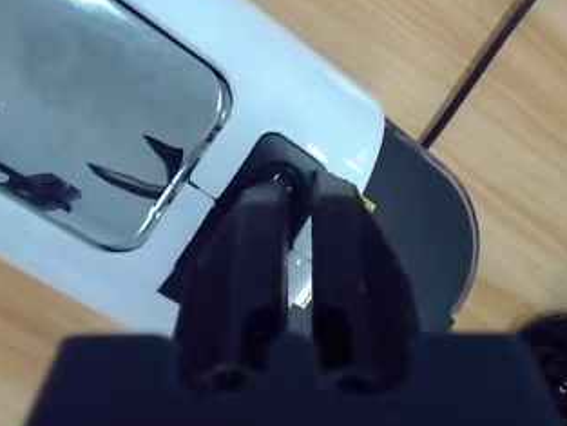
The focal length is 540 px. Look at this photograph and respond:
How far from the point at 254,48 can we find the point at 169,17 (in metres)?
0.021

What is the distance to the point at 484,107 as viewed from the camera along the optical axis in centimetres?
36.4

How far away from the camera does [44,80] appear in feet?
0.389

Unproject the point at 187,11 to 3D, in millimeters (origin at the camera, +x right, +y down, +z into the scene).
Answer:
(-23, -48, 128)

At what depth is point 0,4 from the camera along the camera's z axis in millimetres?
116

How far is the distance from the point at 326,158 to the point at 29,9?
0.073 m

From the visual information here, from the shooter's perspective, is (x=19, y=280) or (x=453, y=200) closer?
(x=453, y=200)

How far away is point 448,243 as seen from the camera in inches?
7.62

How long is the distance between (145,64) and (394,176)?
0.320 ft

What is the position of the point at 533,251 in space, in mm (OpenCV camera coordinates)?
(182, 28, 386)

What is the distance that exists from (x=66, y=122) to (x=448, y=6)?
0.988 ft

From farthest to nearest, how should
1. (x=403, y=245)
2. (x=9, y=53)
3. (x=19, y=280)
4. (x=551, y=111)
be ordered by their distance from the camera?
1. (x=551, y=111)
2. (x=19, y=280)
3. (x=403, y=245)
4. (x=9, y=53)

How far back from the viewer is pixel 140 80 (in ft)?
0.398

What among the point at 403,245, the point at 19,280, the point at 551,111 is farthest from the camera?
the point at 551,111

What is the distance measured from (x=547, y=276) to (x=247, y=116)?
0.342 metres

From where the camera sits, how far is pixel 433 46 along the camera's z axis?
1.157 ft

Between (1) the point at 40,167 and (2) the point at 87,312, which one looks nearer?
(1) the point at 40,167

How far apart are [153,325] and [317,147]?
6.1 cm

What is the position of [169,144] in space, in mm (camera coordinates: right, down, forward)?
(-26, -16, 123)

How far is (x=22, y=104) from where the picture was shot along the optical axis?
11.9 centimetres

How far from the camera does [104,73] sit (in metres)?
0.120

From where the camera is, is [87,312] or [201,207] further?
[87,312]

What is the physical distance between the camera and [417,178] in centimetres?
18.8
